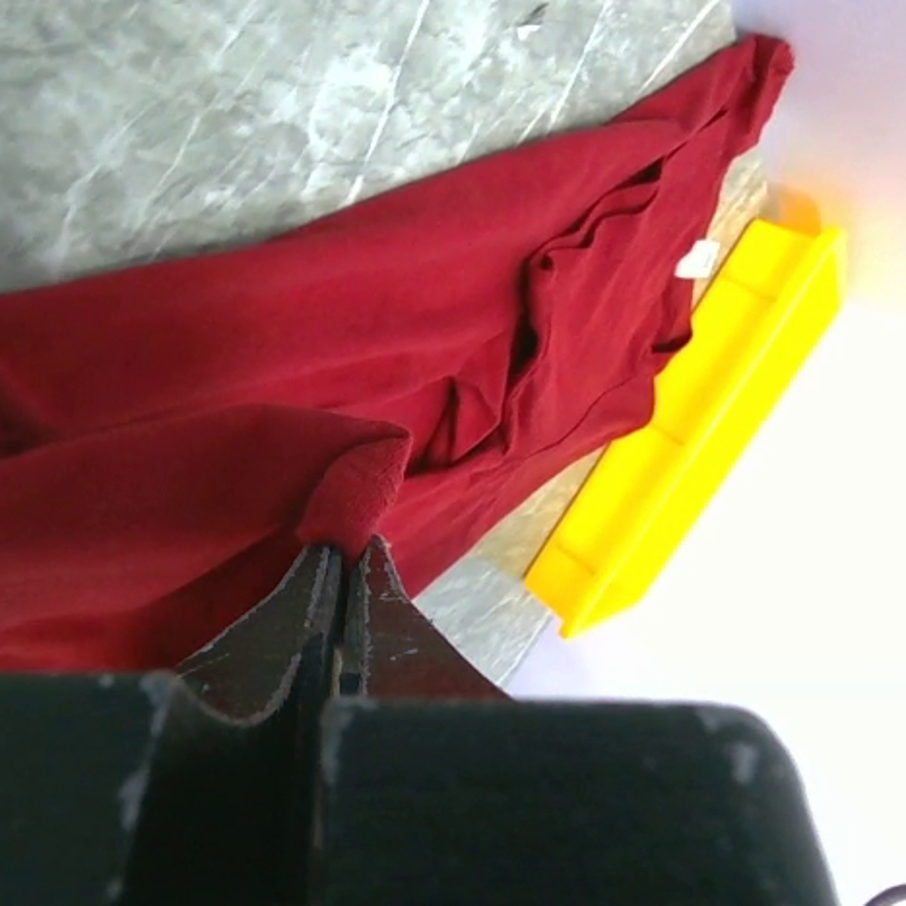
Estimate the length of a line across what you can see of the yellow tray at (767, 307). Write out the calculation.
True span ≈ 35.0 cm
Opposite edges: (560, 629), (812, 237)
Span in the image = √((812 - 560)² + (629 - 237)²) = 466 px
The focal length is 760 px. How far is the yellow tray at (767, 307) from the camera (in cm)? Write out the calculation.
Depth = focal length × true span / span in the image = 760 × 35.0 / 466 = 57.1 cm
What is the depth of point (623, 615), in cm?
84.0
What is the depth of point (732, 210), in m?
0.527
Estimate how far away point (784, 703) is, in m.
0.755
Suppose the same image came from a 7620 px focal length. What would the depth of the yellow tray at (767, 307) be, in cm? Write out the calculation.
Depth = focal length × true span / span in the image = 7620 × 35.0 / 466 = 572.3 cm
